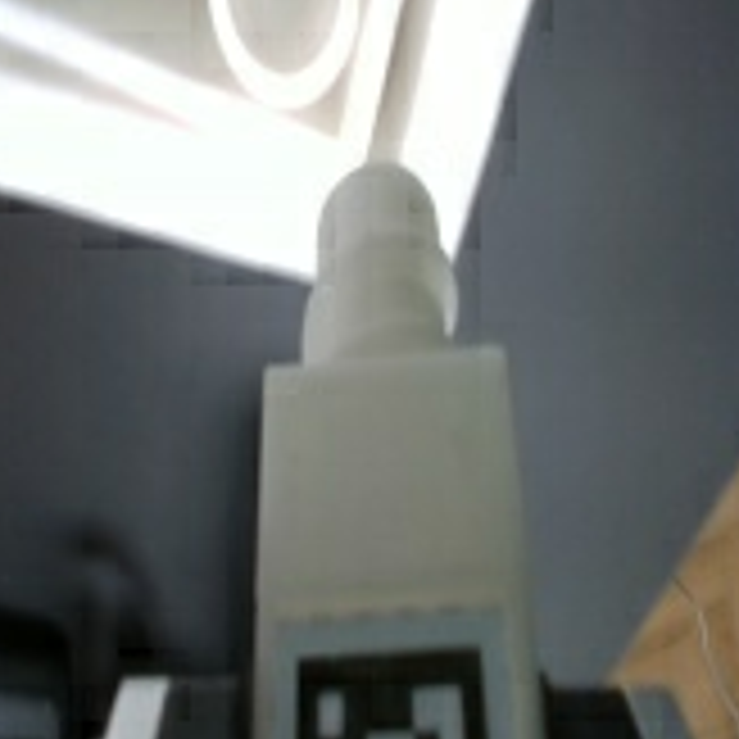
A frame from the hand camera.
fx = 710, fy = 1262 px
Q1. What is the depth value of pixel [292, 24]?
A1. ~6.7 in

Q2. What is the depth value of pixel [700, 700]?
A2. ~75.6 in

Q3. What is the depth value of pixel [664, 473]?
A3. ~11.2 in

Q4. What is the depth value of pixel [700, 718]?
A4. ~77.4 in

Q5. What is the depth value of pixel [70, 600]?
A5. ~11.7 in

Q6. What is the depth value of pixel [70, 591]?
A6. ~11.6 in

